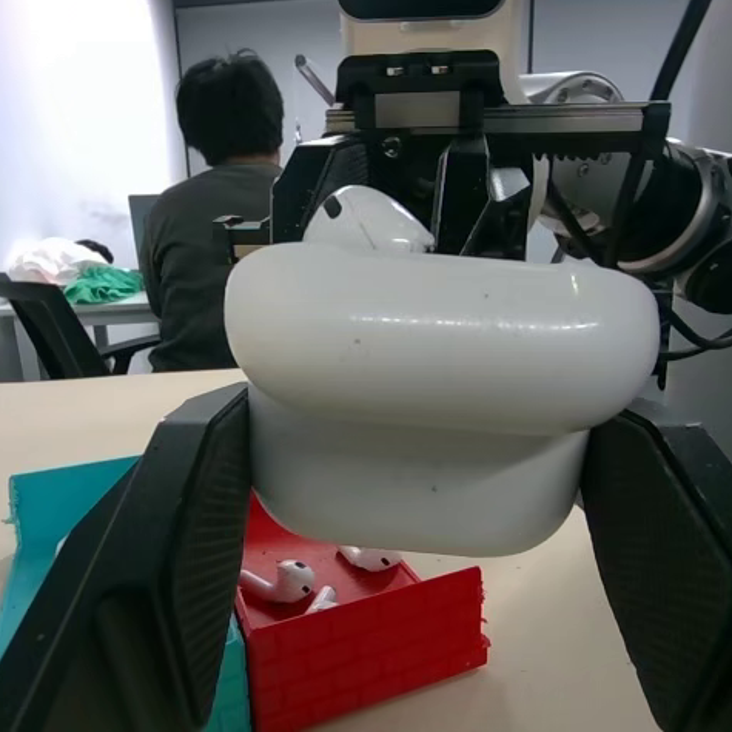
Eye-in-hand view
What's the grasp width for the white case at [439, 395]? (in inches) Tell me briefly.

In reality, the white case at [439, 395] is 2 in wide.

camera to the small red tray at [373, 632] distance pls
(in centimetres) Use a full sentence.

From where the picture was taken, the small red tray at [373, 632] is about 18 cm away.

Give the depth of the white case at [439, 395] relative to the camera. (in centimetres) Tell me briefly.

The depth of the white case at [439, 395] is 7 cm.

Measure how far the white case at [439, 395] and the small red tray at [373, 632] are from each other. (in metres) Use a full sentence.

The direct distance between the white case at [439, 395] and the small red tray at [373, 632] works out to 0.14 m.

